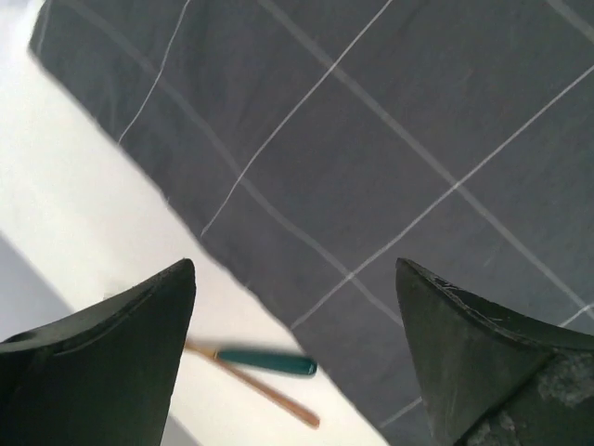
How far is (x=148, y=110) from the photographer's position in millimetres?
262

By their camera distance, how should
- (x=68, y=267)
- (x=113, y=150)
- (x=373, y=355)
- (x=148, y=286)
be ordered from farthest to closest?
(x=68, y=267), (x=113, y=150), (x=373, y=355), (x=148, y=286)

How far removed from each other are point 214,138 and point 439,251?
161mm

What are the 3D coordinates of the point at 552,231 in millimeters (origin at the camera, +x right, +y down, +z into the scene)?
(134, 4, 189)

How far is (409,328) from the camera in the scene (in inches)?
5.18

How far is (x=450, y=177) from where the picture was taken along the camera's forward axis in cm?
20.0

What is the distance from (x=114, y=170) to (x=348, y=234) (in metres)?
0.199

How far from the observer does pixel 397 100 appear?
0.199 m

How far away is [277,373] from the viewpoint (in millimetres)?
293

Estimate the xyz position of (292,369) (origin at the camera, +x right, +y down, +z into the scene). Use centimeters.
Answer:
(-0.5, 11.1, 27.5)

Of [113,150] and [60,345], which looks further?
[113,150]

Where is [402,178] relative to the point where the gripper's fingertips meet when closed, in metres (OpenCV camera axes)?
(0.062, -0.045, 0.060)

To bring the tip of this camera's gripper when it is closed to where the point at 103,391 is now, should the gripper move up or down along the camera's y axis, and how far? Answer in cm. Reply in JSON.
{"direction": "down", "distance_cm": 1.9}

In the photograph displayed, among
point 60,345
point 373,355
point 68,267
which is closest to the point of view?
point 60,345

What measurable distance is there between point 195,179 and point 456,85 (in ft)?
0.582

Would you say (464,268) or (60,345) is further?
(464,268)

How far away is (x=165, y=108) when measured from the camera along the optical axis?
0.835 feet

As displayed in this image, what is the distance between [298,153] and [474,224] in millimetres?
111

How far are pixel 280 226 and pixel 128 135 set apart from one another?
5.55 inches

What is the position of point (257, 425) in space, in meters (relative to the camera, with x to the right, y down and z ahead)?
(-0.038, 0.179, 0.319)

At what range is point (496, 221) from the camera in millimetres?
198

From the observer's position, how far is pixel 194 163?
0.256 metres

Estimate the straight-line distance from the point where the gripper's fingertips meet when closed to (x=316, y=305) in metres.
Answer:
0.114

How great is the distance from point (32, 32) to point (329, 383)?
0.362m

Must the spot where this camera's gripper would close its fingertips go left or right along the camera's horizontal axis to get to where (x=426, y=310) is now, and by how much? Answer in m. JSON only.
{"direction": "right", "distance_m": 0.043}

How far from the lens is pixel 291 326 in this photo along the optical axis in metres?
0.270
